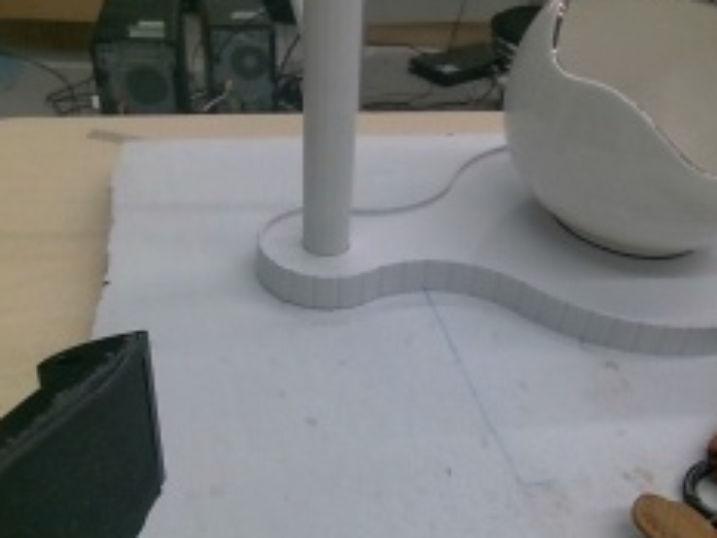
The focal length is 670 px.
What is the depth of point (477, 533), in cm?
20.2
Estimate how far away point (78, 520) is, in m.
0.070
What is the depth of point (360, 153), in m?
0.387
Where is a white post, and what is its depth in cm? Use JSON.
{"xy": [335, 180], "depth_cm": 26.4}
